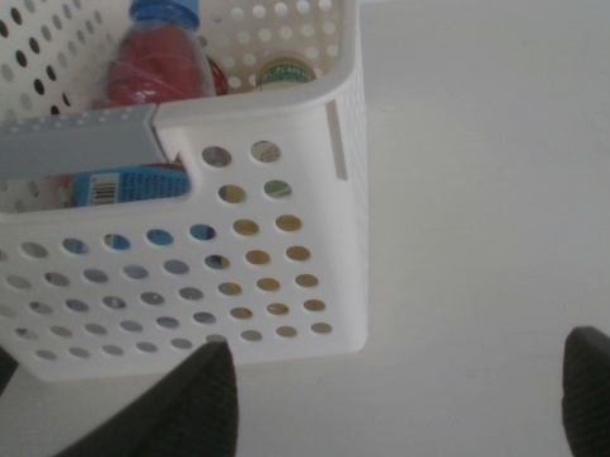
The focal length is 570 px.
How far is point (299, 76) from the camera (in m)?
0.364
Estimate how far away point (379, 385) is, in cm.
24.9
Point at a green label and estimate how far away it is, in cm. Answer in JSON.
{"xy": [284, 72], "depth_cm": 36.4}
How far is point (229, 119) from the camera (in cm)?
17.6
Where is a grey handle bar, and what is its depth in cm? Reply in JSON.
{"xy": [61, 140], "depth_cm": 17.5}
